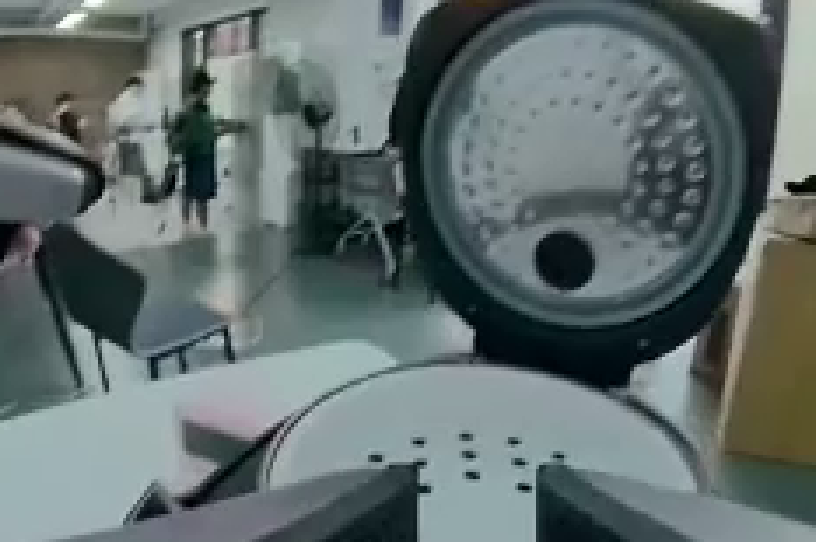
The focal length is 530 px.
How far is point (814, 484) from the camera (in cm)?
156.3
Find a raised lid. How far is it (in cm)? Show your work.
Location: (586, 173)
Endpoints: (391, 129), (758, 220)
Size in pixels = sqrt((758 - 391)**2 + (220 - 129)**2) = 378 px
Physical size ~ 27.7 cm
Distance from the camera = focal length * physical size / size in pixels = 530 * 27.7 / 378 = 38.8 cm
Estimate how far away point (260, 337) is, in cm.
259.1
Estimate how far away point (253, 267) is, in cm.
368.1
